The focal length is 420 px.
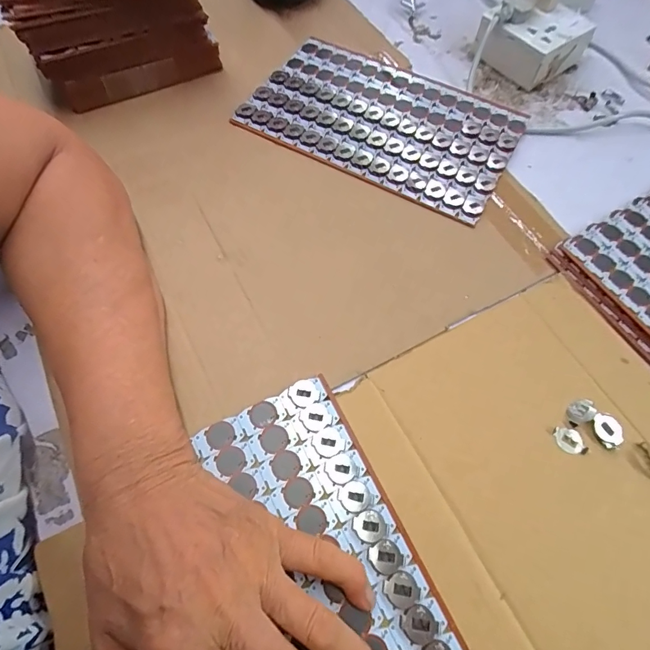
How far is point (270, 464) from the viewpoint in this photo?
26.6cm

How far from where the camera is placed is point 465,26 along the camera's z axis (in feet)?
1.583

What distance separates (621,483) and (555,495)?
0.045 metres

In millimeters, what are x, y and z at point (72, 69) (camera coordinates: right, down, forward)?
(-224, -226, 372)

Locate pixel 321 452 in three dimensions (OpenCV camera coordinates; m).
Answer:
(-0.002, 0.082, 0.268)

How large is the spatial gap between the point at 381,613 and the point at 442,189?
12.56 inches

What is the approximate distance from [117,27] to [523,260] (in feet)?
1.292

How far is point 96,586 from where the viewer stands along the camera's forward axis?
0.201 metres

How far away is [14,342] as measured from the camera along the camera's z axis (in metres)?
0.303

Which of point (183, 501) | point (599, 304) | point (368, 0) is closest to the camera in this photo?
point (183, 501)

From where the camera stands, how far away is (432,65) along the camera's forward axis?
45.7 centimetres

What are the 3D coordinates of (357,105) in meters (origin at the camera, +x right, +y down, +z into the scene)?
(0.033, -0.218, 0.418)

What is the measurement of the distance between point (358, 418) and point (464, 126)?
309mm

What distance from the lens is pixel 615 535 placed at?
25.6cm

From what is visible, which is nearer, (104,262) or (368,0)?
(104,262)

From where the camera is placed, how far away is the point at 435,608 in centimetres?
23.3

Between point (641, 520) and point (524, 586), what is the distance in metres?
0.087

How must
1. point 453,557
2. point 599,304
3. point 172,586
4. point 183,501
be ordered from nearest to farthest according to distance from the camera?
point 172,586, point 183,501, point 453,557, point 599,304

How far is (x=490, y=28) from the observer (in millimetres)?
443

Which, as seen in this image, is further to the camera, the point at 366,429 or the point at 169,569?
the point at 366,429

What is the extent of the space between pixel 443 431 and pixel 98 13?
427 mm

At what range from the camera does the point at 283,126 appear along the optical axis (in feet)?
1.302
